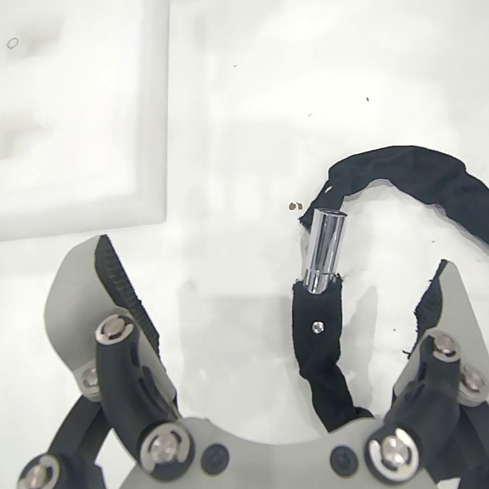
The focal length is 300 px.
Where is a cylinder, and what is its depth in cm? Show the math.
Pixel: (328, 221)
Opposite edges: (315, 293), (330, 209)
Size in the image = √((330 − 315)² + (293 − 209)²) = 85 px
Actual size ≈ 4.9 cm
Distance = focal length × actual size / size in the image = 300 × 4.9 / 85 = 17.3 cm
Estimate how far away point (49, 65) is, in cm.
21.6
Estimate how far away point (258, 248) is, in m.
0.209
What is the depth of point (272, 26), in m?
0.257
